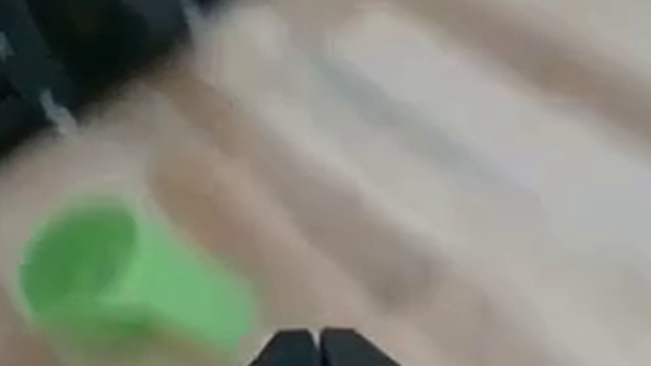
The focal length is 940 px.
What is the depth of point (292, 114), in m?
0.53
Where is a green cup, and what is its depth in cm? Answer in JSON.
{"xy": [120, 283], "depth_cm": 43.5}
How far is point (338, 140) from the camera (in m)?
0.50
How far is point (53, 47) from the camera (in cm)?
60.4
